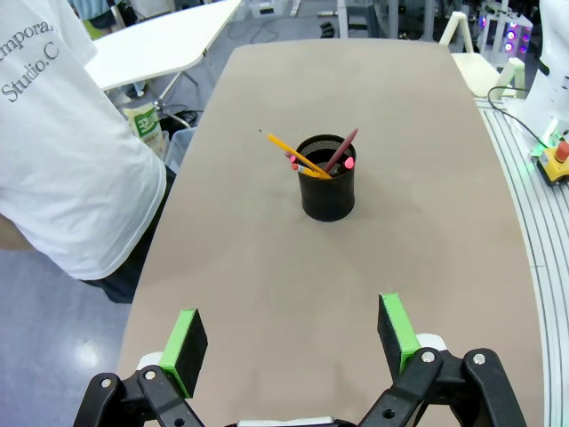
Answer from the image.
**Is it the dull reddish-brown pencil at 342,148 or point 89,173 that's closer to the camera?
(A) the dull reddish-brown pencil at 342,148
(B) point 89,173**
(A) the dull reddish-brown pencil at 342,148

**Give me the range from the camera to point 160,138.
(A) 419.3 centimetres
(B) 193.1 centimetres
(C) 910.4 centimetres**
(B) 193.1 centimetres

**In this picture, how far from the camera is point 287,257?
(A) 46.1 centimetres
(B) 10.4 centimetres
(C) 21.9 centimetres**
(A) 46.1 centimetres

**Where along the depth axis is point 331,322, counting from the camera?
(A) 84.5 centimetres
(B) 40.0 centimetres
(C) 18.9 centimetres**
(B) 40.0 centimetres

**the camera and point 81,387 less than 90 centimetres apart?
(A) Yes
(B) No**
(B) No

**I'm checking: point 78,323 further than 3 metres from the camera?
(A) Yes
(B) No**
(B) No

